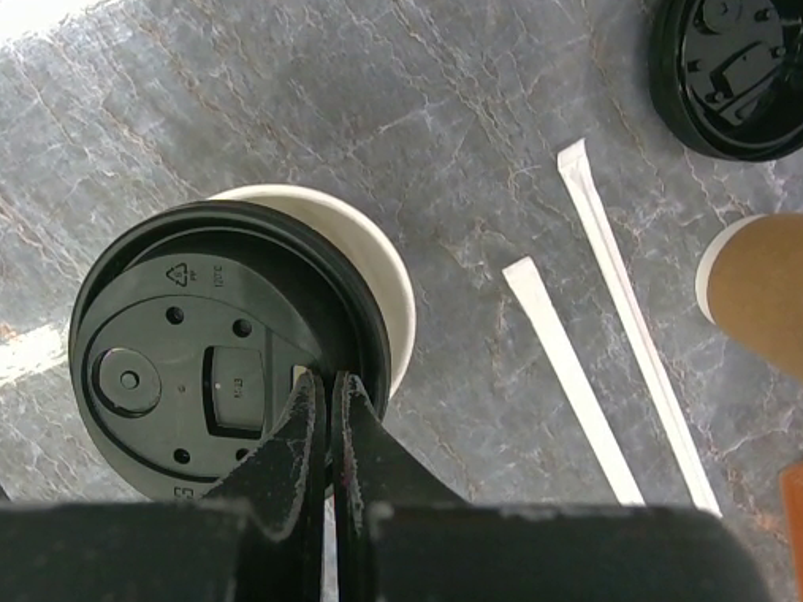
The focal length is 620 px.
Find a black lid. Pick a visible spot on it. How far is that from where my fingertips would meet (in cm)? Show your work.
Where the fingertips would meet: pixel (331, 387), depth ~ 14.9 cm
Black lid: pixel (216, 381), depth ~ 15.6 cm
Forward = object depth - fingertip depth = 15.6 - 14.9 = 0.7 cm
Right of the fingertips ~ -2.9 cm
Down from the fingertips ~ -0.1 cm
Straight-line distance = sqrt(forward**2 + right**2 + down**2) = sqrt(0.7**2 + (-2.9)**2 + (-0.1)**2) = 3.0 cm
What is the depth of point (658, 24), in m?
0.251
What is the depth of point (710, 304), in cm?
30.0
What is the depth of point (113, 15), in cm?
24.2
